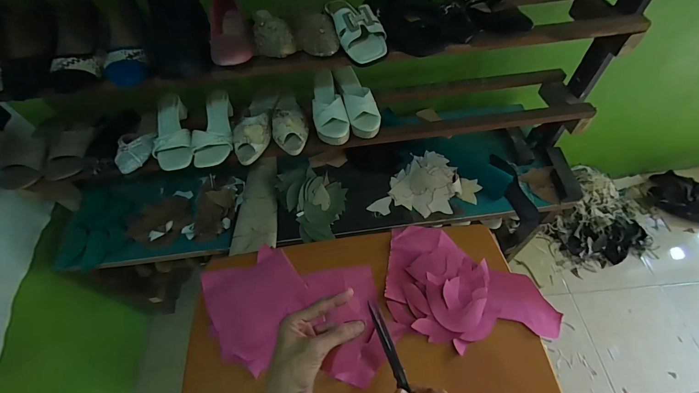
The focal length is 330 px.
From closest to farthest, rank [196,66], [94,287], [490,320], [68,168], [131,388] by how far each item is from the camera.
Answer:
1. [196,66]
2. [490,320]
3. [68,168]
4. [94,287]
5. [131,388]

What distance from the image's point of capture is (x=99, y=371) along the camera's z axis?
1059 mm

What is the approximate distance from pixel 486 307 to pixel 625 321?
41.11 inches

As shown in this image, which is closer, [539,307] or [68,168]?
[539,307]

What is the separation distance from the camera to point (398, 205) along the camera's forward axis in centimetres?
96.8

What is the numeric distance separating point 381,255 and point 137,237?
679 millimetres

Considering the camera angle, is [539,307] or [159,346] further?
[159,346]

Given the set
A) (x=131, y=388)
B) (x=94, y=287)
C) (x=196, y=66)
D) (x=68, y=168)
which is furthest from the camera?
(x=131, y=388)

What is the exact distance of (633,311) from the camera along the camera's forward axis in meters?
1.341

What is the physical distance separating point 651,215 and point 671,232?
0.101m

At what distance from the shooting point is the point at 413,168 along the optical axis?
100.7 centimetres

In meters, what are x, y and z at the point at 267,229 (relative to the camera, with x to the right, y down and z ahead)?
(-0.232, 0.094, 0.917)

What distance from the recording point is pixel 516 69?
41.59 inches

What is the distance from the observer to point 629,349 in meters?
1.254

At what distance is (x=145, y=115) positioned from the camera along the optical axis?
85.0 cm

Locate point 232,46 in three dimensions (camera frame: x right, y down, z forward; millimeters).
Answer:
(-223, -286, 619)

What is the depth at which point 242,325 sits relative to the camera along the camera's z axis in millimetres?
712

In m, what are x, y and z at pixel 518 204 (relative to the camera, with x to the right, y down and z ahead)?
(0.526, 0.025, 1.010)

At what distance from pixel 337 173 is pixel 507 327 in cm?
62.6

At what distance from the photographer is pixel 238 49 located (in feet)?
2.015

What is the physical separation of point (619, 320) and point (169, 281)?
1828mm

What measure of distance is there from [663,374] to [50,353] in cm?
201.8

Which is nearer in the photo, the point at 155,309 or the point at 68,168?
the point at 68,168
